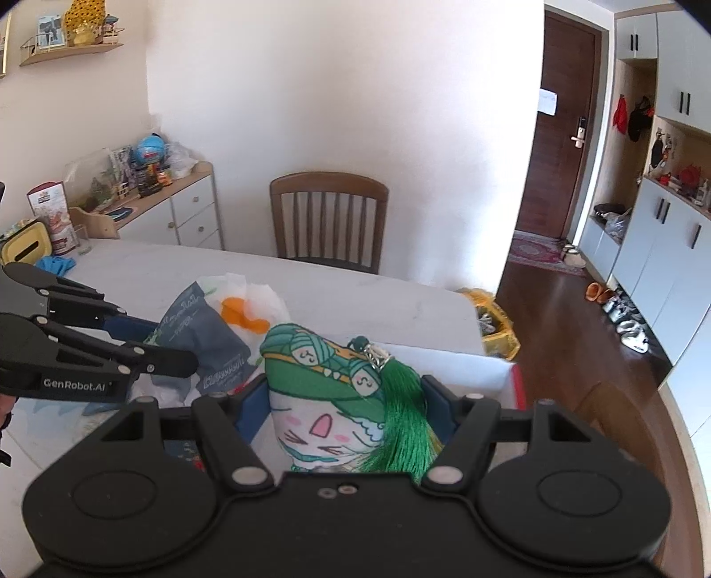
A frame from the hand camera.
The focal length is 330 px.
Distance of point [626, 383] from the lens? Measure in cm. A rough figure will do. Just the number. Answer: 134
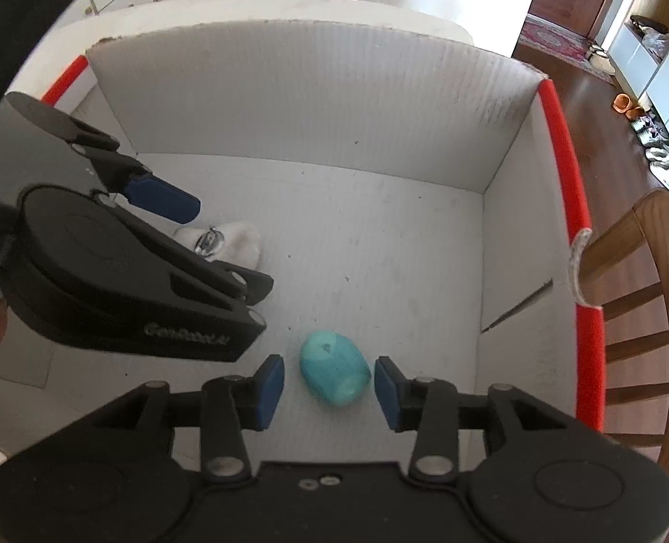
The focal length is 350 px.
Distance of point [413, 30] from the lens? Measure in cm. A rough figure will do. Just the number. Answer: 33
